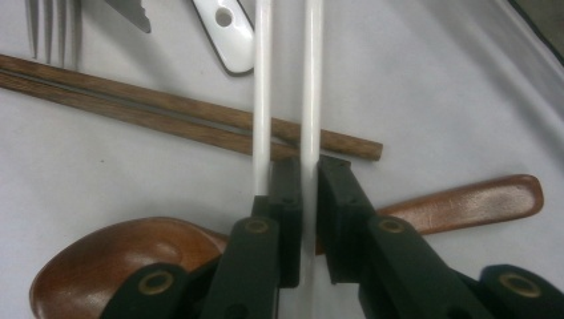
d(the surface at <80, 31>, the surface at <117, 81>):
3.0 cm
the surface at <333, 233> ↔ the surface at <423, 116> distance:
7.0 cm
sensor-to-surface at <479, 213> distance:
10.6 cm
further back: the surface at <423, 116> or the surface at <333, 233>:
the surface at <423, 116>
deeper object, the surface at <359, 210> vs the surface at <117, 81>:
the surface at <117, 81>
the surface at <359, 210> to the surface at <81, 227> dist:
11.4 cm
